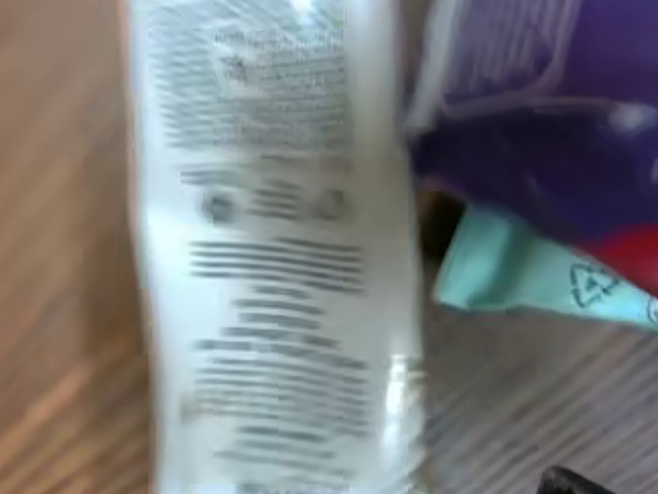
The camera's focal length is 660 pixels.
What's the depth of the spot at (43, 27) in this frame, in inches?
6.1 in from the camera.
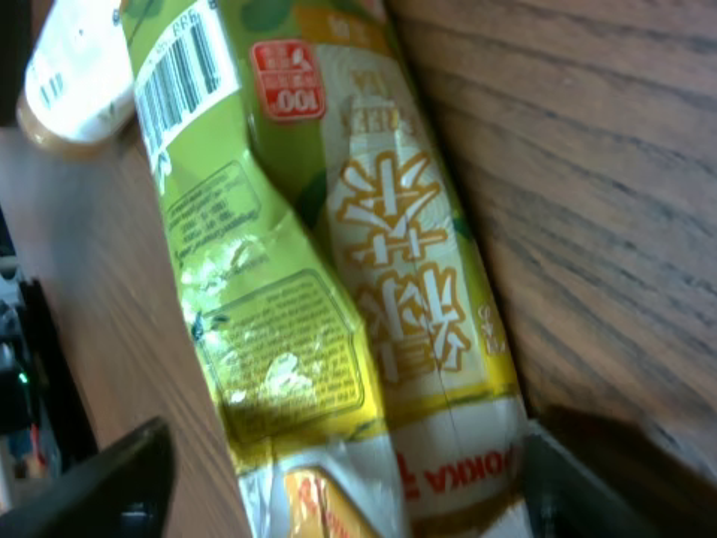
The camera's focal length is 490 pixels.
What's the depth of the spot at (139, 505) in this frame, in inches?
3.1 in from the camera.
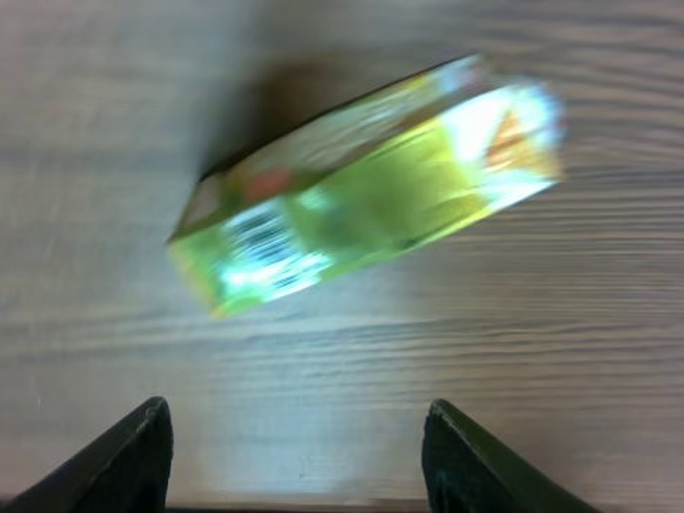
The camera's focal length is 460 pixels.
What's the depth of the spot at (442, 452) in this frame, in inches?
3.4 in from the camera.
